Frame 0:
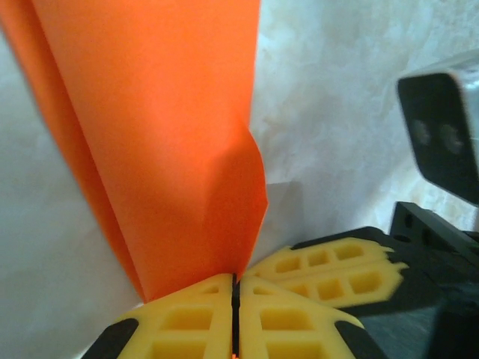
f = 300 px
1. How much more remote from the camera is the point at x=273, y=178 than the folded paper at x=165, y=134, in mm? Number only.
38
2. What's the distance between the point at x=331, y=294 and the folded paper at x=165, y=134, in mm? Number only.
75
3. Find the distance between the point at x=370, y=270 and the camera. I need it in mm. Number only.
97
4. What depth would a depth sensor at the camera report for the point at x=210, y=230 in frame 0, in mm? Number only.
104
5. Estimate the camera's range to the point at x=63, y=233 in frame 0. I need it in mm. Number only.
77
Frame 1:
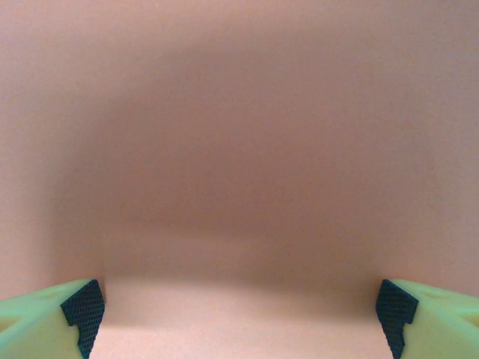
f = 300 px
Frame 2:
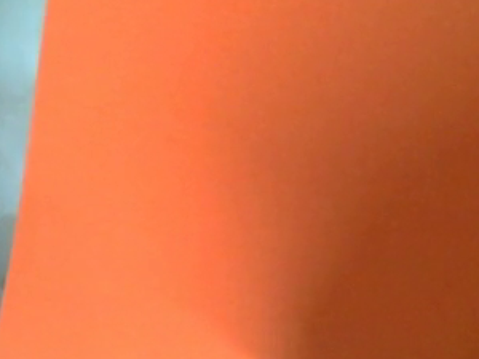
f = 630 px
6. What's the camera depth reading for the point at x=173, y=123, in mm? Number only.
141
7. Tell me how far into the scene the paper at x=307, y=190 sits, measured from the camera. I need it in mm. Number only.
123
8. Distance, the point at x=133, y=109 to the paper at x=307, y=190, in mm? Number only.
48
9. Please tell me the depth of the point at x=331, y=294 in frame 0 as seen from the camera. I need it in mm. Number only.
98
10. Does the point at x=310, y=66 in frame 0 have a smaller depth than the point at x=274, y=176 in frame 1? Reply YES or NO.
NO.
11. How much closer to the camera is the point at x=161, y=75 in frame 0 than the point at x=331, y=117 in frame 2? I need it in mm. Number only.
33
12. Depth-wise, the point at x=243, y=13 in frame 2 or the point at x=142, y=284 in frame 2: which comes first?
point at x=243, y=13 in frame 2
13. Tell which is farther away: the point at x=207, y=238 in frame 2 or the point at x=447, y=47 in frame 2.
point at x=207, y=238 in frame 2
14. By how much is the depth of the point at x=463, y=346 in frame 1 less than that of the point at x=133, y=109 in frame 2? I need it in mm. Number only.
87
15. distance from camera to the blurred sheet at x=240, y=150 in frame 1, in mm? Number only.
87
